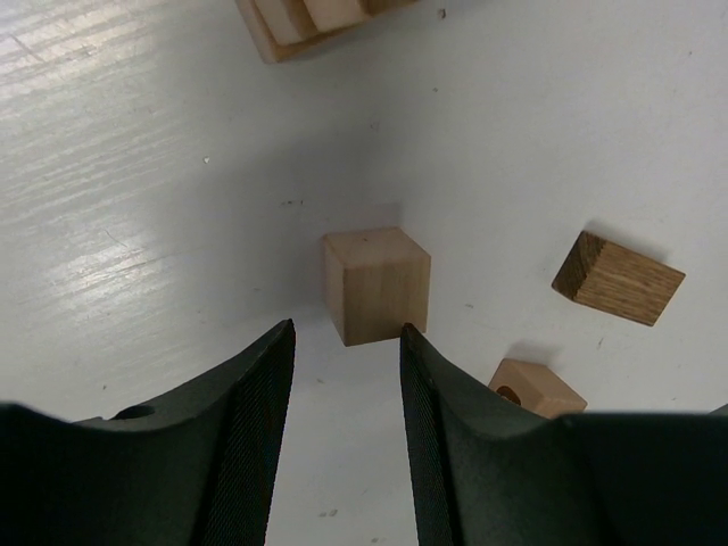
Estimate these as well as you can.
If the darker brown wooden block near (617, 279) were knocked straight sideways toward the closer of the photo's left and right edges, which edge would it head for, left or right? right
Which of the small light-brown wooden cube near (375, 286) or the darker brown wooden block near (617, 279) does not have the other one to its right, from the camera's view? the darker brown wooden block
